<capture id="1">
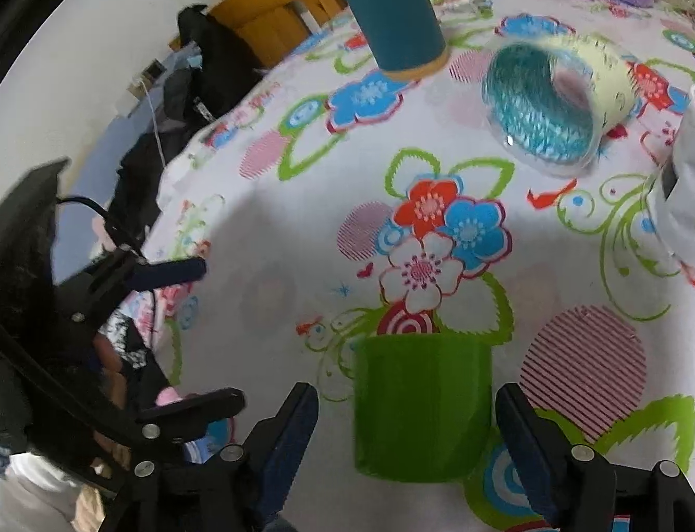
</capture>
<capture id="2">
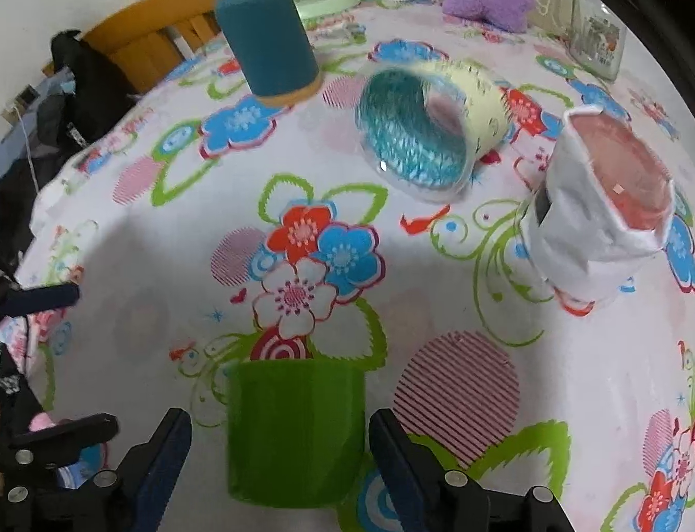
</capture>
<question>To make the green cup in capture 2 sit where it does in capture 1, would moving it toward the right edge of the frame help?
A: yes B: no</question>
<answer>A</answer>
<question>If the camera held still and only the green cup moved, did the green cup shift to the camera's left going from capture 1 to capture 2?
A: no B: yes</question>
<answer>B</answer>
